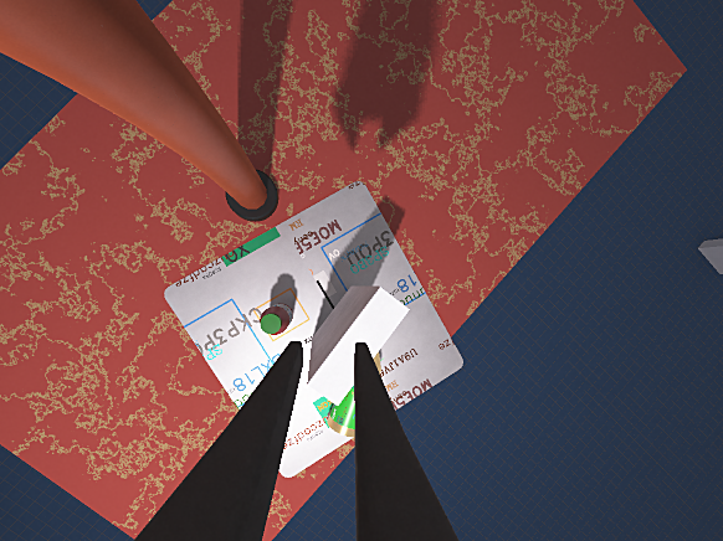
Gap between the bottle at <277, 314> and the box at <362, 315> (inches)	2.0 inches
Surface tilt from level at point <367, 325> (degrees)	0°
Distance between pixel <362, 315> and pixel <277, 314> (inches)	7.4 inches
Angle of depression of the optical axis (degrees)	81°
